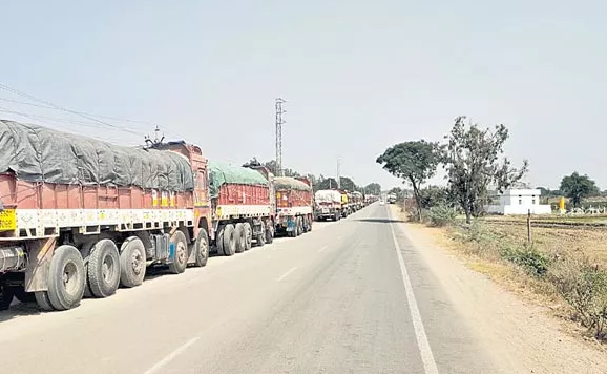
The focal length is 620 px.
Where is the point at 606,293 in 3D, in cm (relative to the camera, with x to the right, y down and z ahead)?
(582, 205, 1197)

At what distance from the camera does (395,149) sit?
65.6 metres

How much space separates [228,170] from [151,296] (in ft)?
39.4

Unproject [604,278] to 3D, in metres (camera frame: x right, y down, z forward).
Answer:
(6.95, 2.12, 14.40)

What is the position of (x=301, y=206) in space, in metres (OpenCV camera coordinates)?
(-0.11, 1.28, 40.59)

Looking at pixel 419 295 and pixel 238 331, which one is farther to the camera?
pixel 419 295

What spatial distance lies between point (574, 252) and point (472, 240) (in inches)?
187

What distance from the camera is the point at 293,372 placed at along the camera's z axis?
22.9 feet

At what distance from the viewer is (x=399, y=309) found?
11.3 m

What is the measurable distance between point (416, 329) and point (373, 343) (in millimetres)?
1278

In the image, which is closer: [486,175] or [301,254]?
[301,254]

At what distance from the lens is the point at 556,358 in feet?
26.2

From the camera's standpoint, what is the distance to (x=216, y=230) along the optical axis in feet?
76.1

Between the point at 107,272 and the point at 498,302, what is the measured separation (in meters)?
8.32

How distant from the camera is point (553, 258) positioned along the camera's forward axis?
2028 centimetres

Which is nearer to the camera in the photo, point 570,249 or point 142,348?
point 142,348

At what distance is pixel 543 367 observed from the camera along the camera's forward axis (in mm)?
7557

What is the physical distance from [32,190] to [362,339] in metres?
6.37

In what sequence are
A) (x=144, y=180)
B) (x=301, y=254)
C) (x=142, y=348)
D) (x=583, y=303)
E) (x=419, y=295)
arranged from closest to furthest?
(x=142, y=348) → (x=583, y=303) → (x=419, y=295) → (x=144, y=180) → (x=301, y=254)

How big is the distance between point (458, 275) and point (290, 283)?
5250 millimetres

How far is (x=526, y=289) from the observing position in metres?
14.7

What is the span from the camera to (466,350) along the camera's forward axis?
8262 mm

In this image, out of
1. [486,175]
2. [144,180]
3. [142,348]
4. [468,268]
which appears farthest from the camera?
[486,175]
